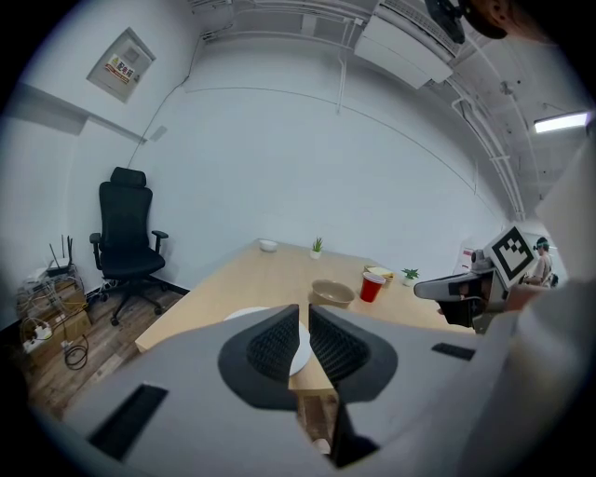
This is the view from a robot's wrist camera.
Work out how far the plate at x=302, y=352 is from the spot at pixel x=300, y=145. Round it. Reply in plain English. -> About 130 cm apart.
Work out how far the spot at pixel x=184, y=143 is from the spot at pixel x=273, y=152. Round it. Reply in plain English. -> About 87 cm apart.
Work out how far the spot at pixel x=222, y=265 is from the spot at pixel x=423, y=237. Round it. Reply in plain English. -> About 212 cm apart.
